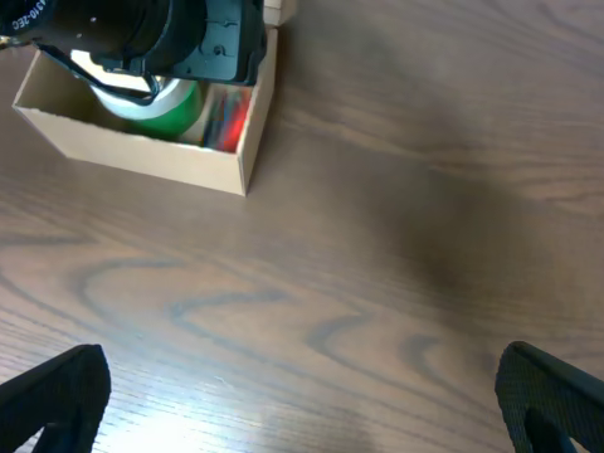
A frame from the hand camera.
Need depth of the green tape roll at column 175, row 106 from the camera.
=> 0.383 metres
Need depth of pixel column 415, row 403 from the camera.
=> 0.386 metres
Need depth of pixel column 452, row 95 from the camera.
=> 0.484 metres
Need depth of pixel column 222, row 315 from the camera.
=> 0.391 metres
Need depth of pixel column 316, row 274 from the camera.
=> 0.410 metres
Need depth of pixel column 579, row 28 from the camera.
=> 0.530 metres
